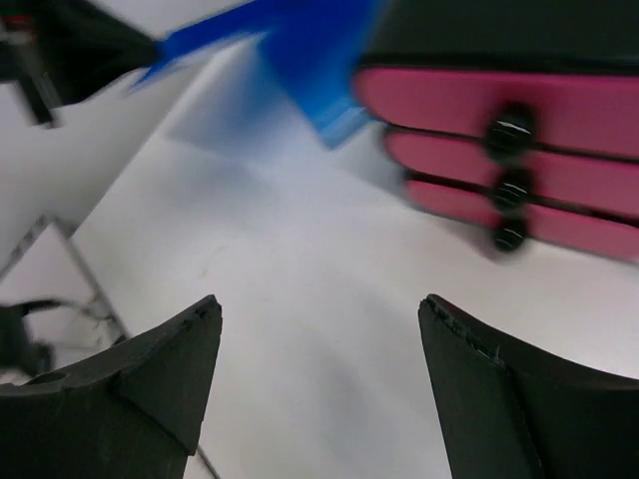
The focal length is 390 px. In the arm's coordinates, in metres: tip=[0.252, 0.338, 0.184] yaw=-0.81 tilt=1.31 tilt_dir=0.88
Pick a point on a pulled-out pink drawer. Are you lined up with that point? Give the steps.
Pulled-out pink drawer: pixel (604, 185)
Spot straight below the gripper: (426, 366)
Gap right in the image ≈ 0.127 m
Gap up in the image ≈ 0.074 m
Image right, in the arm's axes = (cos(yaw), sin(yaw)) = (cos(-0.81), sin(-0.81)) = (0.689, -0.724)
Image up, in the arm's axes = (-sin(yaw), cos(yaw)) = (0.724, 0.689)
Move = gap right · image right + gap up · image up = 0.127 · (0.689, -0.724) + 0.074 · (0.724, 0.689) = (0.141, -0.041) m
Target = tip + move = (0.252, 0.338) + (0.141, -0.041) = (0.393, 0.297) m
Distance to move = √(0.141² + (-0.041)²) = 0.147 m
Lined up (within 0.02 m)? 0.147 ≥ 0.02, so no
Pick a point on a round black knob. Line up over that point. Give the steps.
Round black knob: pixel (509, 137)
Spot straight below the gripper: (426, 366)
Gap right in the image ≈ 0.082 m
Gap up in the image ≈ 0.078 m
Image right, in the arm's axes = (cos(yaw), sin(yaw)) = (cos(-0.81), sin(-0.81)) = (0.689, -0.724)
Image up, in the arm's axes = (-sin(yaw), cos(yaw)) = (0.724, 0.689)
Move = gap right · image right + gap up · image up = 0.082 · (0.689, -0.724) + 0.078 · (0.724, 0.689) = (0.113, -0.006) m
Target = tip + move = (0.252, 0.338) + (0.113, -0.006) = (0.365, 0.332) m
Distance to move = √(0.113² + (-0.006)²) = 0.113 m
Already lined up (within 0.02 m)? 0.113 ≥ 0.02, so no
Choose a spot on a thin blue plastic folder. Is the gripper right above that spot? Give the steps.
Thin blue plastic folder: pixel (312, 45)
Spot straight below the gripper: (426, 366)
Gap right in the image ≈ -0.086 m
Gap up in the image ≈ 0.383 m
Image right, in the arm's axes = (cos(yaw), sin(yaw)) = (cos(-0.81), sin(-0.81)) = (0.689, -0.724)
Image up, in the arm's axes = (-sin(yaw), cos(yaw)) = (0.724, 0.689)
Move = gap right · image right + gap up · image up = -0.086 · (0.689, -0.724) + 0.383 · (0.724, 0.689) = (0.218, 0.326) m
Target = tip + move = (0.252, 0.338) + (0.218, 0.326) = (0.470, 0.664) m
Distance to move = √(0.218² + 0.326²) = 0.392 m
Lined up (within 0.02 m)? 0.392 ≥ 0.02, so no
